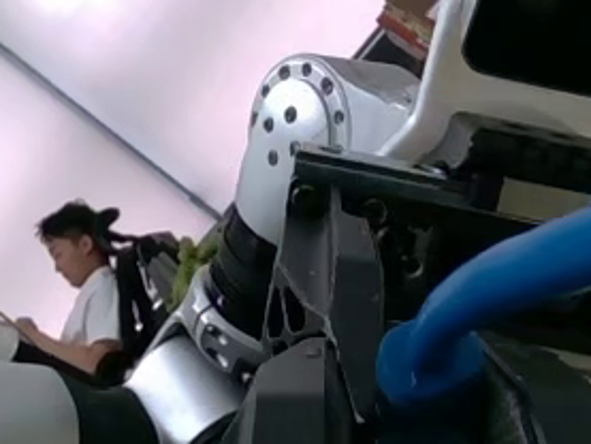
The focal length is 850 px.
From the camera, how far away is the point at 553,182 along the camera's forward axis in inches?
6.30

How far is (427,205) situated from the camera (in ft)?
0.54

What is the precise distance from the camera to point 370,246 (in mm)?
148

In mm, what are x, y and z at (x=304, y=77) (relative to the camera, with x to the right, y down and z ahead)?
(3, -46, 278)

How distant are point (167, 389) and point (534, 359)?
0.27 meters

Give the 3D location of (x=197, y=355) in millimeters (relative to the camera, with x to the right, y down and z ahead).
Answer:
(-39, 54, 340)

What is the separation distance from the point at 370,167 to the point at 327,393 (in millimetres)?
94

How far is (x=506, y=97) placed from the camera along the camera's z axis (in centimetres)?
17.3

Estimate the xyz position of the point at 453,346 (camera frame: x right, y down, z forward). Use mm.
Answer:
(15, 12, 80)

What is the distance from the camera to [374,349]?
113 millimetres

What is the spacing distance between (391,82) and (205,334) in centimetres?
12.6

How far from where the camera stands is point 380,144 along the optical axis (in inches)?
9.59

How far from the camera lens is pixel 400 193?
16.6 centimetres

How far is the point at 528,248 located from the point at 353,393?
3.0cm

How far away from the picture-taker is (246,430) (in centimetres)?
7.5

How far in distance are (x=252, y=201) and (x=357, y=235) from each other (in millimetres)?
145

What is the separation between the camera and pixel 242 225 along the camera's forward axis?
30.3cm

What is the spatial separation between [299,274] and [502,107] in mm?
57
